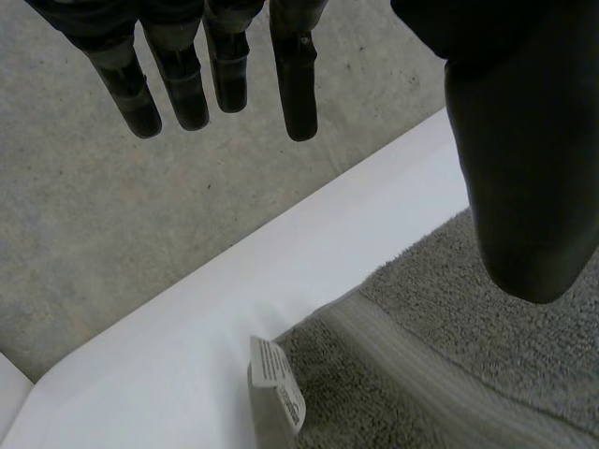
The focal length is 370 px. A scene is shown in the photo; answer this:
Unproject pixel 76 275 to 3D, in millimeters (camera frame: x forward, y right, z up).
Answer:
(517, -318, -68)

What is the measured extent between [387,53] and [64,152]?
53.6 cm

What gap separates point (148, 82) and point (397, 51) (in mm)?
424

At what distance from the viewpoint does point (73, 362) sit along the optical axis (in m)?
0.492

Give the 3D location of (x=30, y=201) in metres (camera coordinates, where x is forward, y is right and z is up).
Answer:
(0.482, -0.358, 0.035)

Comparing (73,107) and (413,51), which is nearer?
(73,107)

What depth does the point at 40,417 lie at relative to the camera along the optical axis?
406 millimetres

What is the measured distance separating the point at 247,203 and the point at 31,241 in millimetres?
301

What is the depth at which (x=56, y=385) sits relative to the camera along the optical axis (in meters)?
0.454

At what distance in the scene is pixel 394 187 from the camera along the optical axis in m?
0.476

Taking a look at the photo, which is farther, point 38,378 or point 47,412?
point 38,378

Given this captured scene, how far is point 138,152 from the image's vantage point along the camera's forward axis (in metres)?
0.521

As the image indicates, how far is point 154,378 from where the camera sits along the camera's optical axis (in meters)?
0.360

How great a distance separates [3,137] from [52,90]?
0.085 meters

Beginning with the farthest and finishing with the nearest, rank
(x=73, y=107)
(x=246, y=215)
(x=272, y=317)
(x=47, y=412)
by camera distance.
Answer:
(x=246, y=215)
(x=73, y=107)
(x=47, y=412)
(x=272, y=317)

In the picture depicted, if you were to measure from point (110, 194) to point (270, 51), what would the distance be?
1.046 feet

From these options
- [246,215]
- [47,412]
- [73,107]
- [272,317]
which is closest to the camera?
[272,317]

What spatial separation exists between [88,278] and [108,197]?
0.120m

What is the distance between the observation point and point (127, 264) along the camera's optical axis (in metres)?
0.540

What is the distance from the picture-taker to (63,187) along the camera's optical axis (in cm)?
49.4

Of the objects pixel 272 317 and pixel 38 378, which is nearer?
pixel 272 317

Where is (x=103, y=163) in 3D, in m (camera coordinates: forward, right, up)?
(0.507, -0.273, 0.089)

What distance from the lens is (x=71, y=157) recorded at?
0.492 meters
